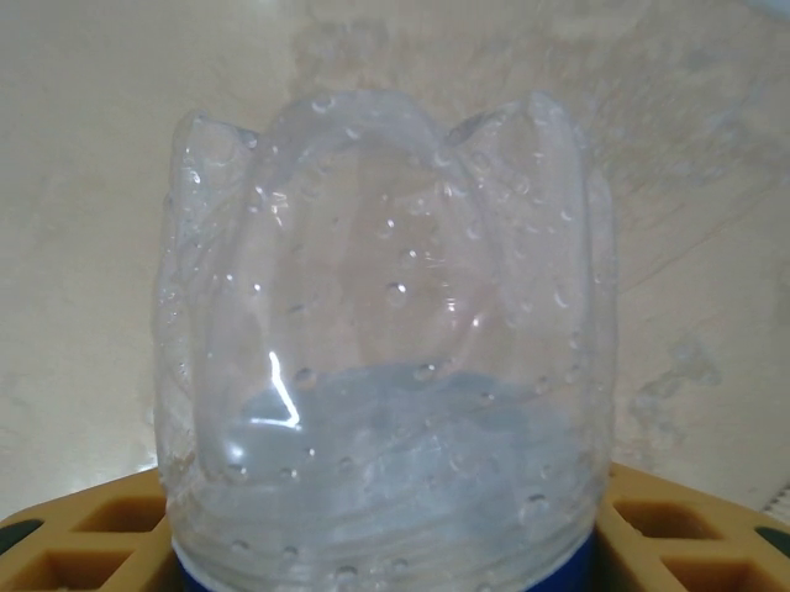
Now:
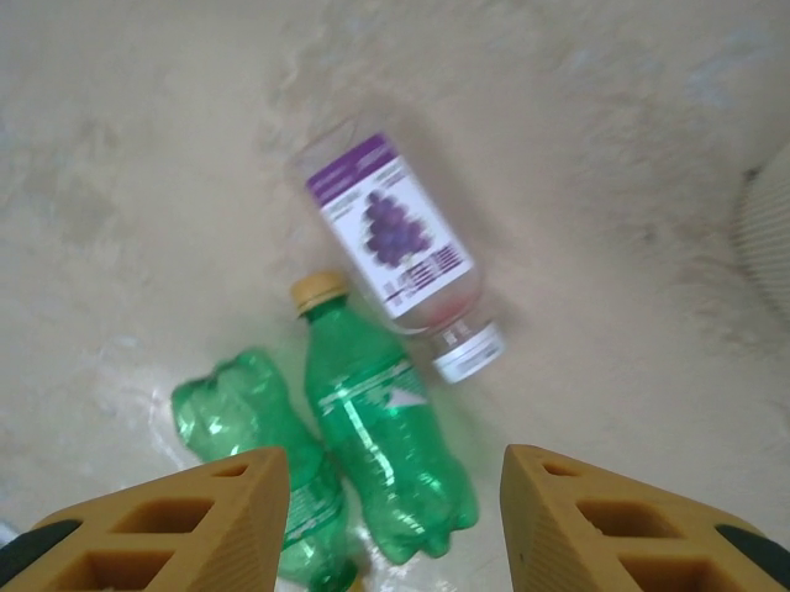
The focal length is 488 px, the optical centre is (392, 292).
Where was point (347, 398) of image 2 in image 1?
out of view
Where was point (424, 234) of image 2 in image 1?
out of view
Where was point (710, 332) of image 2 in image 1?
out of view
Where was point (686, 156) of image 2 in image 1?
hidden
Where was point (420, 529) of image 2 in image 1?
out of view
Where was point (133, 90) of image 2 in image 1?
out of view
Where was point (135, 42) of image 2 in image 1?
out of view
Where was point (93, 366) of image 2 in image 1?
out of view
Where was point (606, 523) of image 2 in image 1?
on the gripper
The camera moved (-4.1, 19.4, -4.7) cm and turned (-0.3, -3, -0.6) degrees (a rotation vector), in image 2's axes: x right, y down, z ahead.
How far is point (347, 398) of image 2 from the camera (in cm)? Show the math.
Match in image 1: out of view, so can't triangulate
Estimated depth ≈ 24.7 cm
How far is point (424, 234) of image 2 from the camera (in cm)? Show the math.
Match in image 1: out of view, so can't triangulate
Estimated depth ≈ 26.7 cm
